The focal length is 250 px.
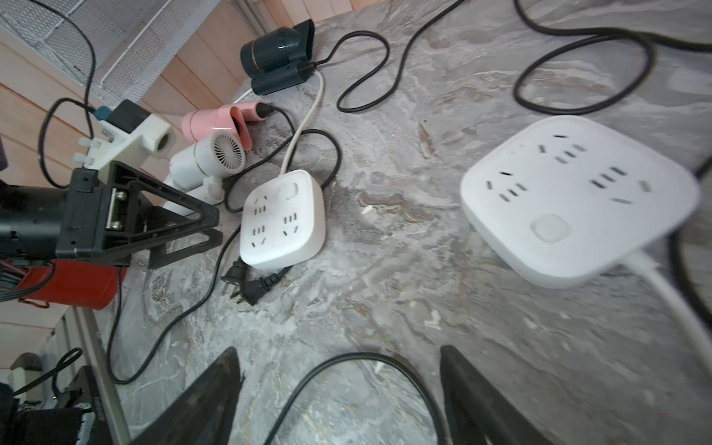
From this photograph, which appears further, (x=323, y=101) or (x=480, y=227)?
(x=323, y=101)

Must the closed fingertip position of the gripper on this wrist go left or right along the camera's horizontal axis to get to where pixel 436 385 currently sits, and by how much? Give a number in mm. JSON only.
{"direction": "right", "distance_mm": 66}

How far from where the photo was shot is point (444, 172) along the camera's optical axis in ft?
0.80

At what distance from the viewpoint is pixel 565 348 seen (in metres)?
0.15

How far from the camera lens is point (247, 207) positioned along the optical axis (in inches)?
12.01

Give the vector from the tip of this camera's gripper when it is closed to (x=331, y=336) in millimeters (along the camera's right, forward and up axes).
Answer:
(-10, 131, -49)

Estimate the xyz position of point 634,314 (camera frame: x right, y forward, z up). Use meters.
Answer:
(0.171, 0.145, -0.052)

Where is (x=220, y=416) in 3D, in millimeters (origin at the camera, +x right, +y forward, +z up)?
(-38, 79, -58)

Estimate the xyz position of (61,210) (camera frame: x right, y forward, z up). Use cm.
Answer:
(-21.3, 18.9, 0.6)

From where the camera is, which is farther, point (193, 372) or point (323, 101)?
point (323, 101)

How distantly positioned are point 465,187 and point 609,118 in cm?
12.5

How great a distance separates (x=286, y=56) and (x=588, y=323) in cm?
52.0

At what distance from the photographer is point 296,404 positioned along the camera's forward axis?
0.705ft

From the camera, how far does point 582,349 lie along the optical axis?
14.9cm

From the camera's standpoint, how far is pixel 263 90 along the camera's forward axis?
490 millimetres

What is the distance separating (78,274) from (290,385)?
1.442 feet

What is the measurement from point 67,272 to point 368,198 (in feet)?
1.65

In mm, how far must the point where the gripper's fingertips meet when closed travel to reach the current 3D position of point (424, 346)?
118

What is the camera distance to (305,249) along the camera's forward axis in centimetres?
25.2

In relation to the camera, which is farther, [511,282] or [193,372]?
[193,372]

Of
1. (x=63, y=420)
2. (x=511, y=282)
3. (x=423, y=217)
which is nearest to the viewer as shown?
(x=511, y=282)

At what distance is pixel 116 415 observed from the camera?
311 mm

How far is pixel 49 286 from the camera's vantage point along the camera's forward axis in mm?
387

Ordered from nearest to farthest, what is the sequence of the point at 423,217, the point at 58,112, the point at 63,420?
the point at 423,217, the point at 63,420, the point at 58,112

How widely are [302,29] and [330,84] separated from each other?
0.12 metres

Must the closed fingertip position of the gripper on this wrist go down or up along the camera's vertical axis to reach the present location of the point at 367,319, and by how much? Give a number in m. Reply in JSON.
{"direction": "down", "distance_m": 0.031}

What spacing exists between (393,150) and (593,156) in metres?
0.17
